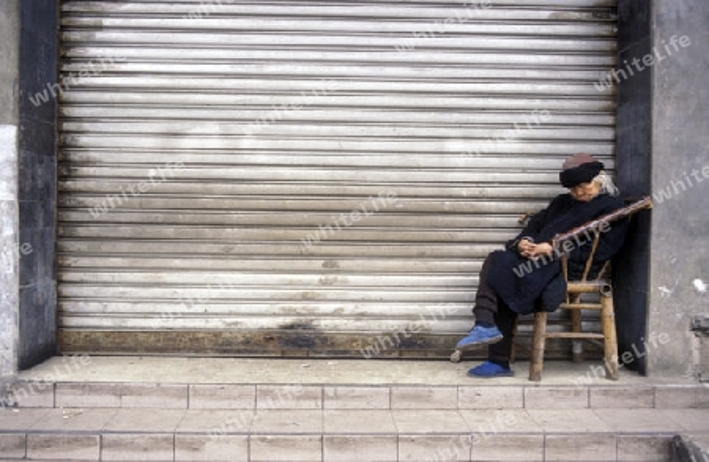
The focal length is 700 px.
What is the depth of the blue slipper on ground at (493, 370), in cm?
542.6
